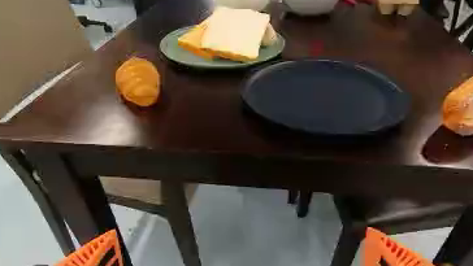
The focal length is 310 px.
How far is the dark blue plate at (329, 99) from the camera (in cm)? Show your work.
Actual size ≈ 24.5 cm
Edge pixels: (242, 94), (408, 104)
Size in the image = sqrt((408 - 242)^2 + (104 - 94)^2) = 166 px
Depth = focal length * actual size / size in the image = 310 * 24.5 / 166 = 45.8 cm
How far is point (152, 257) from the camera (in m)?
1.11
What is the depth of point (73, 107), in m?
0.48
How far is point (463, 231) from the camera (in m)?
0.51
